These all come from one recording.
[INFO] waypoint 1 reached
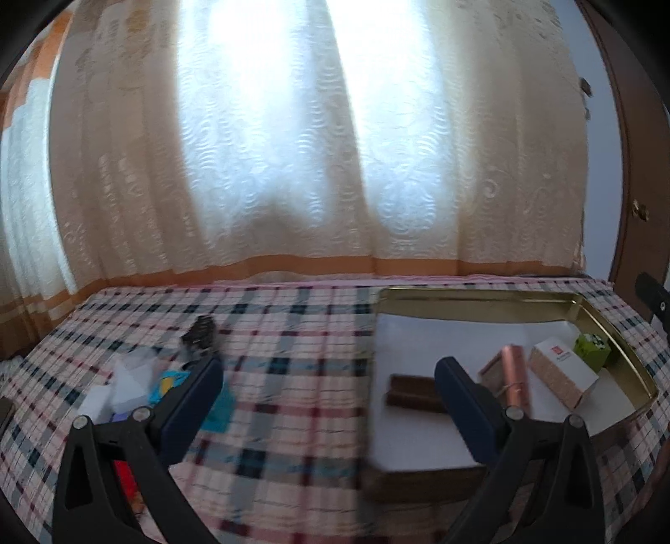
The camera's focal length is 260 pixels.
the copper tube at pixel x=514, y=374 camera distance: 12cm
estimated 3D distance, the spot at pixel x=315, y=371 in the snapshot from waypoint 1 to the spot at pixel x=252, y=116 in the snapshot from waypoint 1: 37cm
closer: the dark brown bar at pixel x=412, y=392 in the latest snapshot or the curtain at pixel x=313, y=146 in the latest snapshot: The dark brown bar
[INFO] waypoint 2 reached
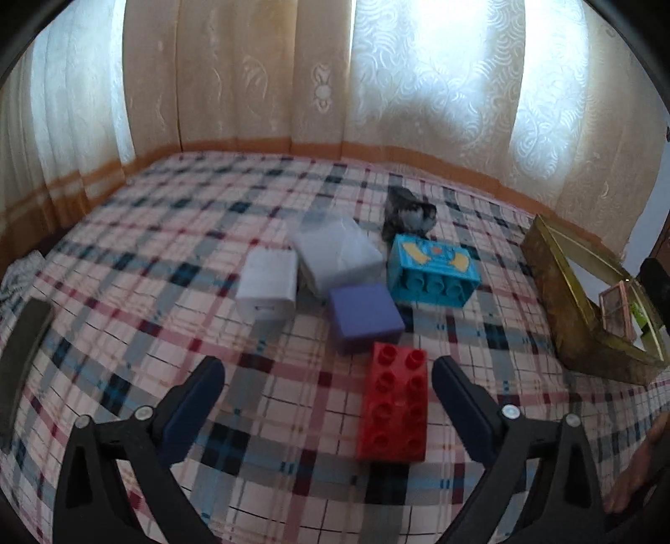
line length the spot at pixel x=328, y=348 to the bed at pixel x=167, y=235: 20cm
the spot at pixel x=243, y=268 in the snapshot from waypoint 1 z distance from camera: 42cm
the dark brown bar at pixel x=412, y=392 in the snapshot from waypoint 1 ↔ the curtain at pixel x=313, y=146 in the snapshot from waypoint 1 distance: 31cm
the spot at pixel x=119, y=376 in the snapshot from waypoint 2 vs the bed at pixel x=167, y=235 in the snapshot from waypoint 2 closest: The spot at pixel x=119, y=376 in the snapshot from waypoint 2
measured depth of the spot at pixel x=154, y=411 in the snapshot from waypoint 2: 6cm
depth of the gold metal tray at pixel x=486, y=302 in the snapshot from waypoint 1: 25cm
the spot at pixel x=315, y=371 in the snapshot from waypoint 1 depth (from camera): 23cm
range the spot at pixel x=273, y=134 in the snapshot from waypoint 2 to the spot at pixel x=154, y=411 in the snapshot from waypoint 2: 43cm
